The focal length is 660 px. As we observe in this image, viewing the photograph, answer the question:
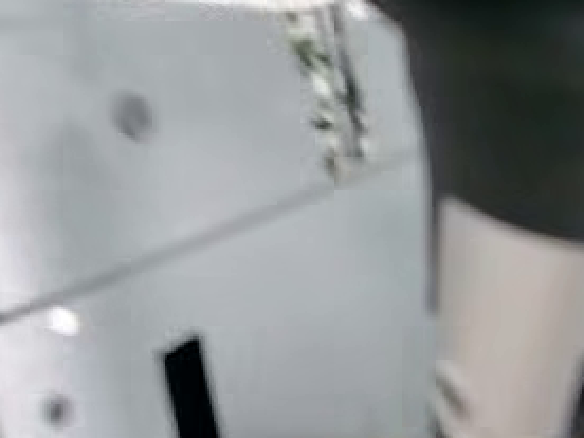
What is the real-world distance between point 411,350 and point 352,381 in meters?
0.106

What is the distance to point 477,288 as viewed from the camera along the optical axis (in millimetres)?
93

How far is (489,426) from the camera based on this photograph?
4.24 inches

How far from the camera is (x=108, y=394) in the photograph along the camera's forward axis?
0.277 meters

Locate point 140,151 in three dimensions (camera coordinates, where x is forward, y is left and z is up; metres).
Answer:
(0.315, 0.074, 0.034)

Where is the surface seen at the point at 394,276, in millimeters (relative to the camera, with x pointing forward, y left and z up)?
(554, -81, -45)

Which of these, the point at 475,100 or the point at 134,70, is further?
the point at 134,70

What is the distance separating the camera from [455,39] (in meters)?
0.067

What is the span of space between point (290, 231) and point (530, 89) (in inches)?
14.23

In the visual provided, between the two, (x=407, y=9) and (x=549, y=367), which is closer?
(x=407, y=9)

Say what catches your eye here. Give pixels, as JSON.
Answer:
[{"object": "grey bench", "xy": [51, 282]}]

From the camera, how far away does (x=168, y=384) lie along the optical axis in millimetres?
312

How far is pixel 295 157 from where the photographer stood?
447mm

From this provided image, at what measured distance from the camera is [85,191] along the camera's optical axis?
0.281 metres

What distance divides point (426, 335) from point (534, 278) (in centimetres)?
51.2

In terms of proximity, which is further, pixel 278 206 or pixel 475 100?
pixel 278 206

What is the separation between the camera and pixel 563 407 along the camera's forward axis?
0.100m

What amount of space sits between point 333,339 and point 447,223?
37.0 cm
